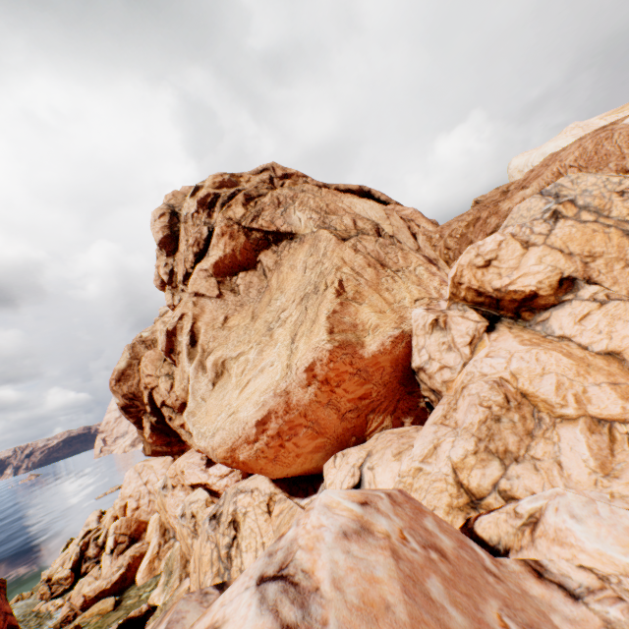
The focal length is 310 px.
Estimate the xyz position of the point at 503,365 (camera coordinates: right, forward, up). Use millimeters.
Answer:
(6392, 10625, -1710)

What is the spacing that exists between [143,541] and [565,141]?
60.5 meters

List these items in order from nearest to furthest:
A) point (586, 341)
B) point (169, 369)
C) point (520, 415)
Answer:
point (520, 415) → point (586, 341) → point (169, 369)

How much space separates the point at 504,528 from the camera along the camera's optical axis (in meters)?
6.21

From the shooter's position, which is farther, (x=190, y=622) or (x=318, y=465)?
(x=318, y=465)

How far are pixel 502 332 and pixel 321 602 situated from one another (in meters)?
12.5

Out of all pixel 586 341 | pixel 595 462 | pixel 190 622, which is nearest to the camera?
pixel 190 622

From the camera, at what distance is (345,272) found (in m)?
17.9

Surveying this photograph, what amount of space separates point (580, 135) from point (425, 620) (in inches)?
1419

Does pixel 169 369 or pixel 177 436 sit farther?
pixel 177 436

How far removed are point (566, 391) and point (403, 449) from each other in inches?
208

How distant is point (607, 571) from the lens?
15.2ft

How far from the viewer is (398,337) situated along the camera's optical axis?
51.5 feet

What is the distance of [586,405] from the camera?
27.0ft

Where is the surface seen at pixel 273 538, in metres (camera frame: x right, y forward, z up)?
(-1.79, 13.79, -9.80)

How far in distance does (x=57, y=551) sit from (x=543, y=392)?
73.7 m

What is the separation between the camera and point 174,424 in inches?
823

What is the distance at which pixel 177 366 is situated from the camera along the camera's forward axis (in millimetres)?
20188

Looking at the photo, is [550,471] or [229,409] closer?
[550,471]

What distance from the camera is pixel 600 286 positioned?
11.1m

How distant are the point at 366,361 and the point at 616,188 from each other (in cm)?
1327

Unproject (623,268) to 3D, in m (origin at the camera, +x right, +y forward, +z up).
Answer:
(11.42, 11.62, 1.69)

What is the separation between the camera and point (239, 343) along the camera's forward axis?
1734cm
